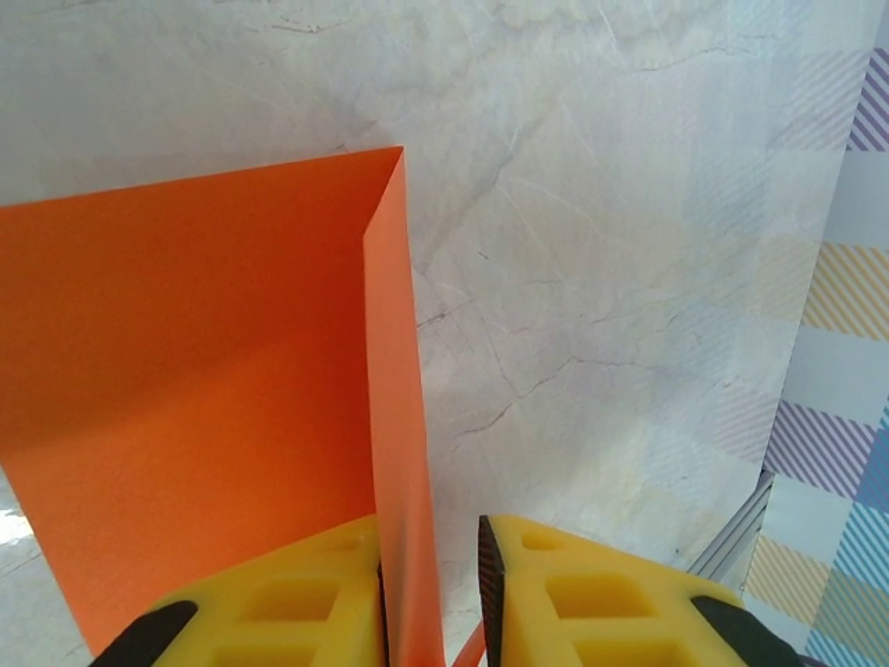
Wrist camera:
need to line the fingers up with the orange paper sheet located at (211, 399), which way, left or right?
Left
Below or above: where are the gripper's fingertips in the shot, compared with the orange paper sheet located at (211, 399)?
Below
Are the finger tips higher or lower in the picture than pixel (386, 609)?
Higher
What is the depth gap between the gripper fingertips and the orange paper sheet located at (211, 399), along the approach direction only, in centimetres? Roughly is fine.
Around 3 centimetres
